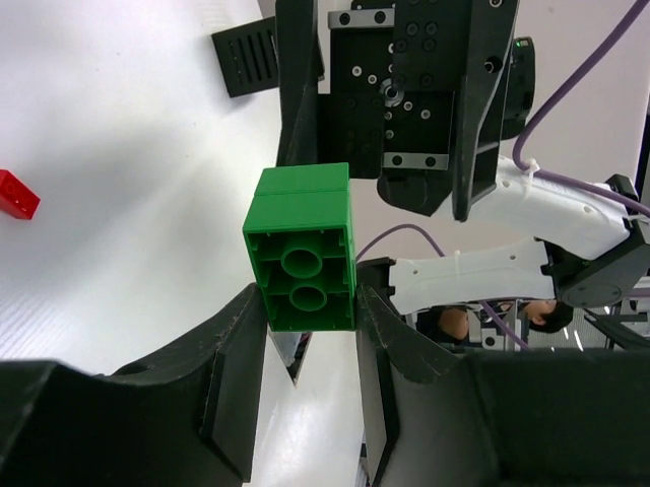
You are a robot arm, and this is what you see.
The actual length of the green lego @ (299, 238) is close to 59 mm.
